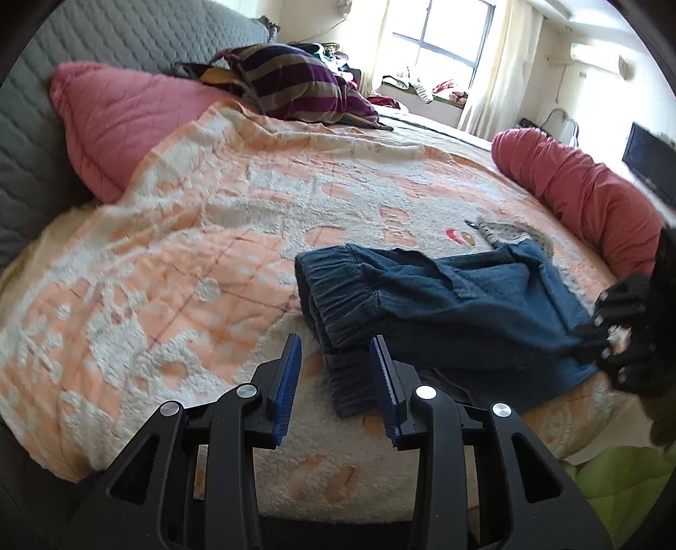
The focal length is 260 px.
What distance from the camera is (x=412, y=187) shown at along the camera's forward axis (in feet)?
1.57

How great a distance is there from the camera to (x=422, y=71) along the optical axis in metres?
2.30

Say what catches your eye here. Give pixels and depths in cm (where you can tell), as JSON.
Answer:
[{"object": "window", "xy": [440, 42]}, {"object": "bed", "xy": [178, 237], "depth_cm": 24.7}]

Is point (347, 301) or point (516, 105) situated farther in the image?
point (516, 105)

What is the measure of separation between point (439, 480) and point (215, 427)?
5.9 centimetres

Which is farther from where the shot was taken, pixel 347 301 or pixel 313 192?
pixel 313 192

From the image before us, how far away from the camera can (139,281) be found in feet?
0.59

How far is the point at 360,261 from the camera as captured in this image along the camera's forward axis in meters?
0.18

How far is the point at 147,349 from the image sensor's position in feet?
0.46

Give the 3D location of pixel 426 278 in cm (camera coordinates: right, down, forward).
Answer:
(6.0, 0.0, 16.4)

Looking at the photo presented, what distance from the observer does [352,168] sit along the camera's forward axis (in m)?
0.49

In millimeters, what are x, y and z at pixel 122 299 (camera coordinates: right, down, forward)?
(-177, 18, 161)

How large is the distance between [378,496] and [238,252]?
0.24 metres

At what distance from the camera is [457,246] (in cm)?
34.5

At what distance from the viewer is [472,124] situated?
2.34 m

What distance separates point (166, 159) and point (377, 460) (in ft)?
1.39

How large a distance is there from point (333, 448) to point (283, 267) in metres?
0.17

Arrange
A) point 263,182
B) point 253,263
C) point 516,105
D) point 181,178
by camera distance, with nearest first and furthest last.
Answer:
1. point 253,263
2. point 181,178
3. point 263,182
4. point 516,105
